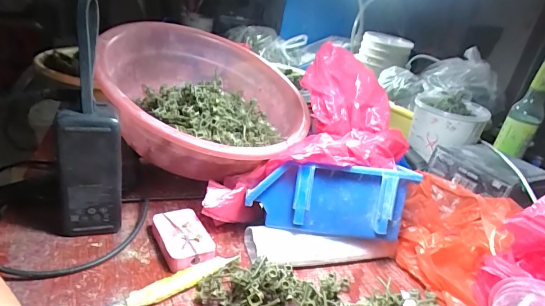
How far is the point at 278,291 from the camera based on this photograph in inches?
12.94

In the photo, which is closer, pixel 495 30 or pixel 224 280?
pixel 224 280

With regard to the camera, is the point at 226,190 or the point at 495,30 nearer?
the point at 226,190

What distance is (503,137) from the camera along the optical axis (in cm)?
63.7

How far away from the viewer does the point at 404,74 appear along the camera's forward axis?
2.602ft

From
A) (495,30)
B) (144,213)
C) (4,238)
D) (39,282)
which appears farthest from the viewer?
(495,30)

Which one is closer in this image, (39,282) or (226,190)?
(39,282)

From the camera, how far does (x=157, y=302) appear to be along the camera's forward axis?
0.315 metres

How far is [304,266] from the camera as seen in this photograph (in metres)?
0.384

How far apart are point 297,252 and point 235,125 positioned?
6.25 inches

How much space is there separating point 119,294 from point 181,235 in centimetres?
7.7

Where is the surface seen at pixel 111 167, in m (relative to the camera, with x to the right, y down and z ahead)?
(-0.150, 0.014, 0.339)

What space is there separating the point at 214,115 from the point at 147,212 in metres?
0.137

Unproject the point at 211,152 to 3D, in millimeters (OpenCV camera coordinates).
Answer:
(-61, -1, 362)

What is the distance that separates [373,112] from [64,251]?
1.191 feet

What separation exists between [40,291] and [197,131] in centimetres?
19.4

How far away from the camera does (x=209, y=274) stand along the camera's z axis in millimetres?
348

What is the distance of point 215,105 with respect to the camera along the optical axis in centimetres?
40.9

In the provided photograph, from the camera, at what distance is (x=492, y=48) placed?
1.413 meters

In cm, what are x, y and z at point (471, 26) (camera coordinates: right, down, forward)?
(74.3, -47.2, 136.1)

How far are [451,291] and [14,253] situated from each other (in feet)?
1.395

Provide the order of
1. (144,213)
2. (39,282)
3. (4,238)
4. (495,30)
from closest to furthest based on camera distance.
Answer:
(39,282) → (4,238) → (144,213) → (495,30)

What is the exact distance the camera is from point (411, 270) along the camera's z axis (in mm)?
399
